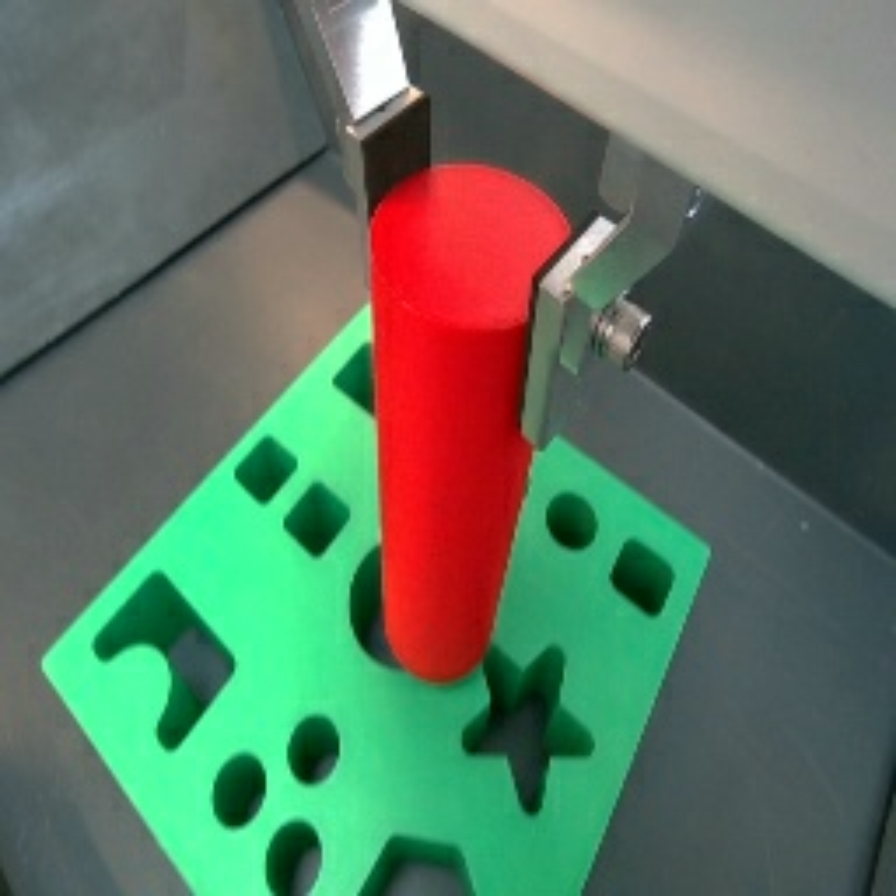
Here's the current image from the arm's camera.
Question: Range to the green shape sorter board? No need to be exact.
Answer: Close to 242 millimetres.

